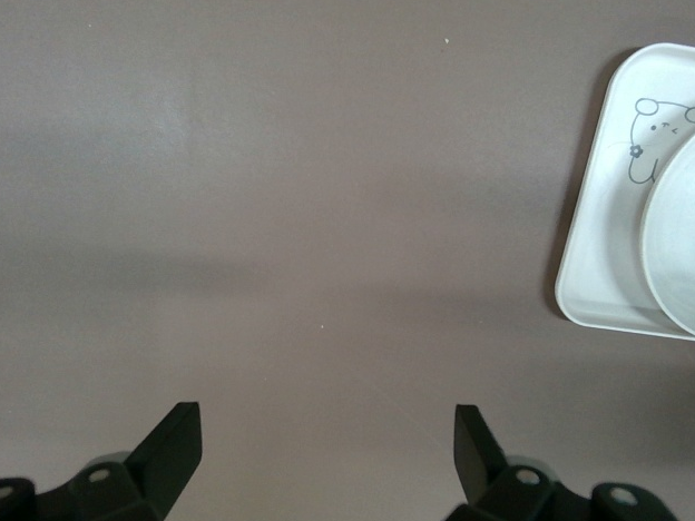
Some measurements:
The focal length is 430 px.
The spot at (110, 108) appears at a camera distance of 32.9 centimeters.
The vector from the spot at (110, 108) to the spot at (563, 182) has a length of 35.7 centimeters.
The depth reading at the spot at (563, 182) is 34.5 centimeters.
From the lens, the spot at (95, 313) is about 36.6 centimeters away.
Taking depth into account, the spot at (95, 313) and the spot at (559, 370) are 40.9 centimeters apart.
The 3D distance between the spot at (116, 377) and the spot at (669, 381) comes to 50.0 centimeters.
